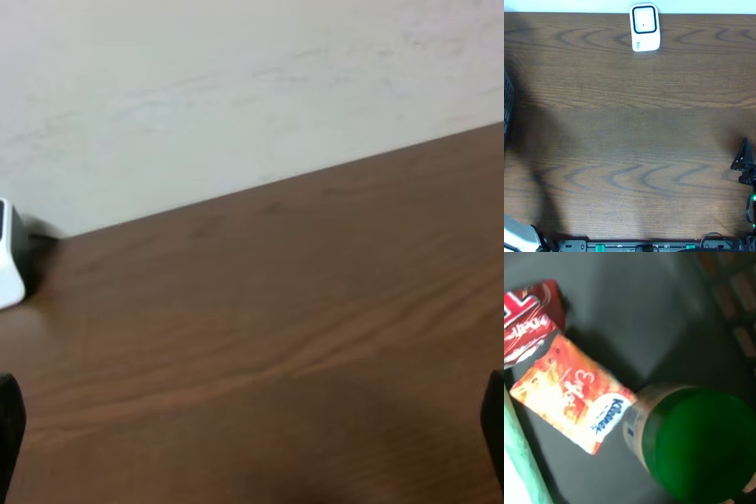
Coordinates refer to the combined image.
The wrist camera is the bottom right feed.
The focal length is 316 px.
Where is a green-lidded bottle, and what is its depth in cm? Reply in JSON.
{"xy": [702, 442], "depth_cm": 17.3}
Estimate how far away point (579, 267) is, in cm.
22.9
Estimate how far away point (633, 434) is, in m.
0.211
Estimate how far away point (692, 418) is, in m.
0.172
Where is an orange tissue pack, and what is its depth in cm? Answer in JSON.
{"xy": [571, 393], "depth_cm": 21.4}
